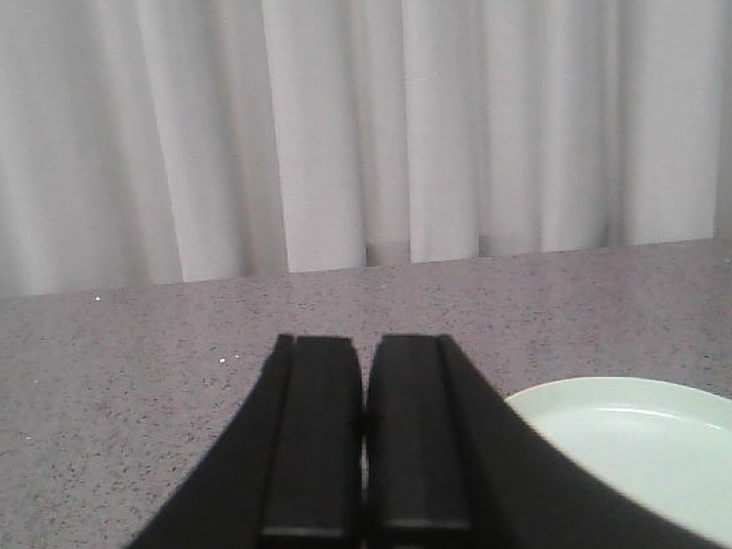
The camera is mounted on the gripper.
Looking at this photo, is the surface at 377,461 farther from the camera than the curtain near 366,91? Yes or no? No
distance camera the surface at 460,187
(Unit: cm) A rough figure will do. 70 centimeters
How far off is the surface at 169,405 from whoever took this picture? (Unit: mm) 500 millimeters
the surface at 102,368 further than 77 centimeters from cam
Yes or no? No
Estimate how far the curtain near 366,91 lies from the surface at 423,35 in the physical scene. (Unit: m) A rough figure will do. 0.09 meters
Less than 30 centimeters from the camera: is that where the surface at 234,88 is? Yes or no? No
